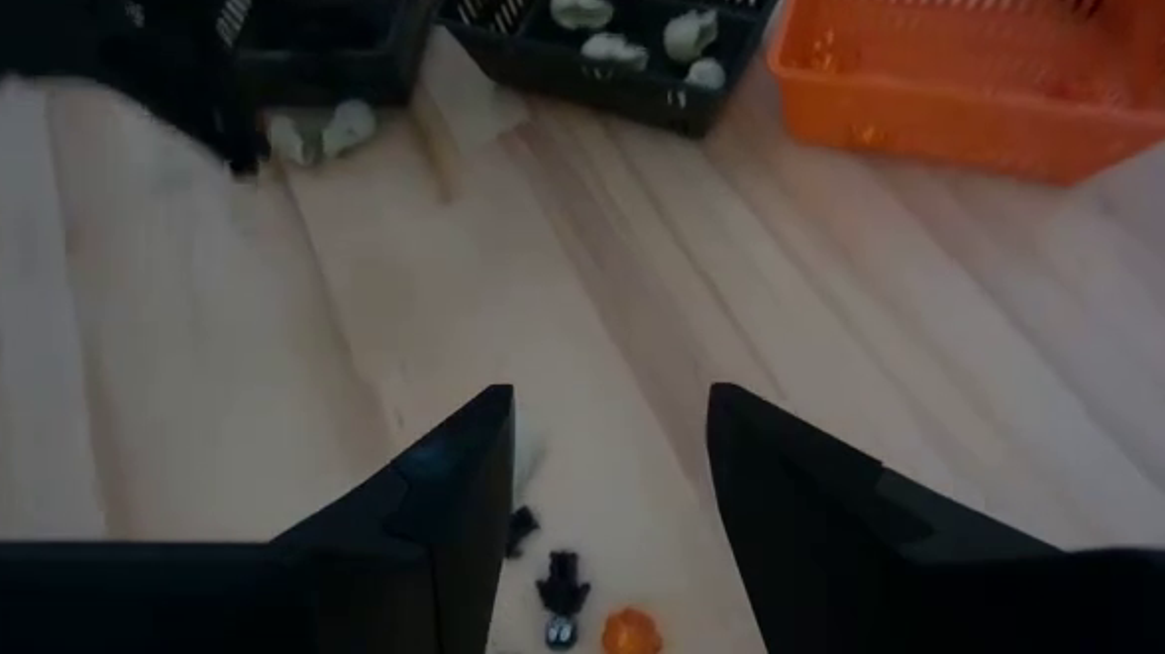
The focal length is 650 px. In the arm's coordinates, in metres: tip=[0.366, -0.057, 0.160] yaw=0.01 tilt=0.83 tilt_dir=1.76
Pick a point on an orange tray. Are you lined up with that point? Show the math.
Orange tray: at (987, 48)
Spot straight below the gripper: (653, 531)
Error right in the picture ≈ 0.178 m
Error up in the picture ≈ 0.217 m
Picture right, in the arm's axes = (cos(yaw), sin(yaw)) = (cos(0.01), sin(0.01)) = (1.000, 0.010)
Picture up, in the arm's axes = (-sin(yaw), cos(yaw)) = (-0.010, 1.000)
Move = error right × picture right + error up × picture up = 0.178 × (1.000, 0.010) + 0.217 × (-0.010, 1.000) = (0.176, 0.219) m
Goal = tip + move = (0.366, -0.057) + (0.176, 0.219) = (0.542, 0.162) m
Length of the move = √(0.176² + 0.219²) = 0.281 m
Lined up (within 0.02 m)? 0.281 ≥ 0.02, so no
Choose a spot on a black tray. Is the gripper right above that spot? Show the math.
Black tray: at (621, 22)
Spot straight below the gripper: (653, 531)
Error right in the picture ≈ 0.003 m
Error up in the picture ≈ 0.266 m
Picture right, in the arm's axes = (cos(yaw), sin(yaw)) = (cos(0.01), sin(0.01)) = (1.000, 0.010)
Picture up, in the arm's axes = (-sin(yaw), cos(yaw)) = (-0.010, 1.000)
Move = error right × picture right + error up × picture up = 0.003 × (1.000, 0.010) + 0.266 × (-0.010, 1.000) = (0.000, 0.266) m
Goal = tip + move = (0.366, -0.057) + (0.000, 0.266) = (0.366, 0.209) m
Length of the move = √(0.000² + 0.266²) = 0.266 m
Lined up (within 0.02 m)? 0.266 ≥ 0.02, so no
